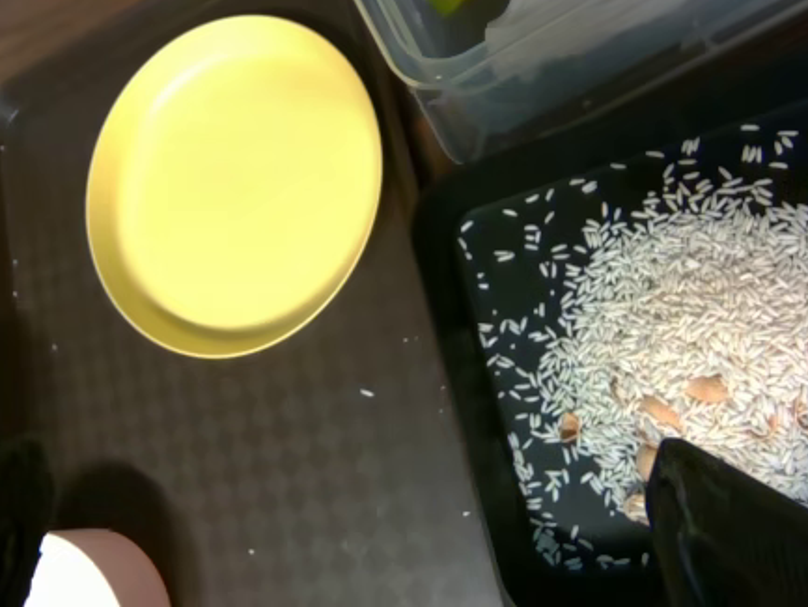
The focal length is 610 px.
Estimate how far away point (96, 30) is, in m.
0.384
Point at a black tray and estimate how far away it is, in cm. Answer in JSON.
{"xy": [652, 124], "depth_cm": 25.7}
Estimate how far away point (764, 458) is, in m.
0.229
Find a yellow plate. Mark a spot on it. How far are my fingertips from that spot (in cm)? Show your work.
Where the fingertips would meet: pixel (340, 490), depth ≈ 9.5 cm
Yellow plate: pixel (232, 189), depth ≈ 33.7 cm
Ahead = object depth - fingertip depth = 33.7 - 9.5 = 24.2 cm
Right of the fingertips ≈ -6.0 cm
Down from the fingertips ≈ -7.8 cm
Distance = √(ahead² + right² + down²) = √(24.2² + (-6.0)² + (-7.8)²) = 26.1 cm
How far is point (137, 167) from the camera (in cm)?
36.5
